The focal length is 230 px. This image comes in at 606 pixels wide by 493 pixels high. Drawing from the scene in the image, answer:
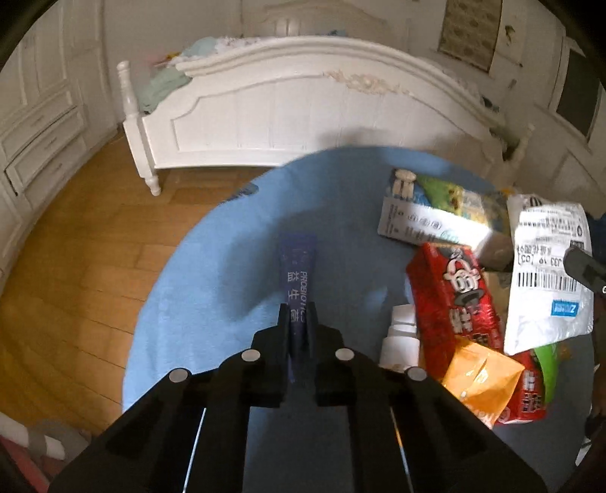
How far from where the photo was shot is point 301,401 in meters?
0.098

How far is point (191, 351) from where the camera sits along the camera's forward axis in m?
0.105

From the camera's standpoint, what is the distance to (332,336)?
0.299 ft

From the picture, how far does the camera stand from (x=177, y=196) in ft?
3.291

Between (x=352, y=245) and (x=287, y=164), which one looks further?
(x=287, y=164)

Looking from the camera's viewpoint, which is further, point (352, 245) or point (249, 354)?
point (352, 245)

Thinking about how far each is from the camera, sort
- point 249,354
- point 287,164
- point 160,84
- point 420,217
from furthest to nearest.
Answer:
point 160,84, point 287,164, point 420,217, point 249,354

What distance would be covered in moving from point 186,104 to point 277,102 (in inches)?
13.67

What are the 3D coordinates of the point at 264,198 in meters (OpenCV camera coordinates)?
(-0.026, -0.042, 0.180)

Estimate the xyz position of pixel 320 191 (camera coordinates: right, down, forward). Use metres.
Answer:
(0.020, -0.053, 0.196)

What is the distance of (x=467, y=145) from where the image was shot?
781 mm

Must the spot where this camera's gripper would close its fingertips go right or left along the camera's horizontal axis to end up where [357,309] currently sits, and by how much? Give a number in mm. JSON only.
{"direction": "right", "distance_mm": 37}

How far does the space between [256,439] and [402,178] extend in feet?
0.623

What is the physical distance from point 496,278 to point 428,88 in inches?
34.82

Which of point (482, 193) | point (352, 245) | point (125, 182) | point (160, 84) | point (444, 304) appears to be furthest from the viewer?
point (125, 182)

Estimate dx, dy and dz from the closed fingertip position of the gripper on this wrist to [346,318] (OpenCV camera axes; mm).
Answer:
(29, 4, 2)

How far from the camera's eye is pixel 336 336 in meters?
0.091

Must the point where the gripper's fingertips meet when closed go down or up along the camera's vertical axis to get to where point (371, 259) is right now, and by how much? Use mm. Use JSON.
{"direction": "up", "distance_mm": 30}

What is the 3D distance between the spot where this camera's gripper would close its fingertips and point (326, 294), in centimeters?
2.2

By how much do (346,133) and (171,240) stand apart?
82.3 cm

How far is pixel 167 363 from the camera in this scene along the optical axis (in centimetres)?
9.7

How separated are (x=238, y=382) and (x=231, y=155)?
0.985 metres

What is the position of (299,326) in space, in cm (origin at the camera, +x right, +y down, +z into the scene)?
(0.1, 3.7, 11.2)

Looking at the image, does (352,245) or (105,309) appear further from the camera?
(105,309)

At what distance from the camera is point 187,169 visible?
1124 millimetres

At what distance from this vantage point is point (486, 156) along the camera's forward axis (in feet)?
2.622
